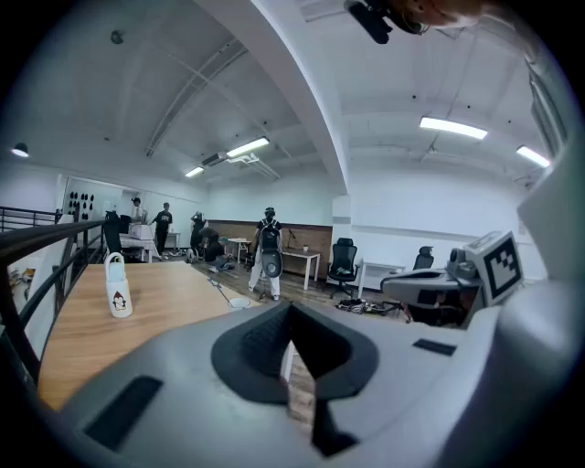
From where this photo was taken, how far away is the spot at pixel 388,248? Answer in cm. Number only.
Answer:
266.3
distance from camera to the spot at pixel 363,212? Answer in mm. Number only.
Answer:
2899
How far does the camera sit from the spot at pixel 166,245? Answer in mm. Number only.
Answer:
3957
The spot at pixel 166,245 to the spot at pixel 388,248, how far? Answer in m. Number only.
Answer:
6.748
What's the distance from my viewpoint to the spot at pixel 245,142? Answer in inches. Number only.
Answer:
119.4
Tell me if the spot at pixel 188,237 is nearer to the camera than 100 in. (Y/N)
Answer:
N
